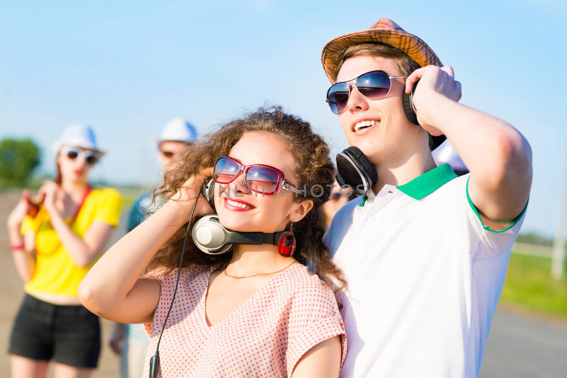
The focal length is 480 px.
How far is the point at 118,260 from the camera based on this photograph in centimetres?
201

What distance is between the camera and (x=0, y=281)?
37.1ft

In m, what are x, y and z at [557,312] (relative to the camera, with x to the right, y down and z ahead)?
(7.58, 3.42, 13.34)

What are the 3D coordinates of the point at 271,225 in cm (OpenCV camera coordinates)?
(-5, 16, 212)

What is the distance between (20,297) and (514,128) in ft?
34.7

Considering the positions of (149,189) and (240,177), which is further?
(149,189)

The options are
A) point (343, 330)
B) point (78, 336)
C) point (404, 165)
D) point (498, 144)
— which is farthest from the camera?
point (78, 336)

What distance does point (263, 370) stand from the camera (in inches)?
69.1

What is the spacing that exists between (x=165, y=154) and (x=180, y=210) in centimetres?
260

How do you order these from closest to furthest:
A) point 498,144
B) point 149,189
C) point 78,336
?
point 498,144
point 149,189
point 78,336

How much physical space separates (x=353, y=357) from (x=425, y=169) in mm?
875

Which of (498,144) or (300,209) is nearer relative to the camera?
(498,144)

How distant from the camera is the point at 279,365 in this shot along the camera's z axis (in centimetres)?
179

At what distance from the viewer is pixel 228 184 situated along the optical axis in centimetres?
209

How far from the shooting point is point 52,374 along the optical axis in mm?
5945

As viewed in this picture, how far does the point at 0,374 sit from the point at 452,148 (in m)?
5.70

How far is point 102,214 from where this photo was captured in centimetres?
440

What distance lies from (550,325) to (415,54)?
11819mm

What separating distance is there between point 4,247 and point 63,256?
1456 cm

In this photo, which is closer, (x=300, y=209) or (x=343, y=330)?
(x=343, y=330)

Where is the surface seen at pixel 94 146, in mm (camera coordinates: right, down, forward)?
(-1824, -413, 4672)

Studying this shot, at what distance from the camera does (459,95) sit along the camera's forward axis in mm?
1867

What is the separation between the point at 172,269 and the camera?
2301 millimetres
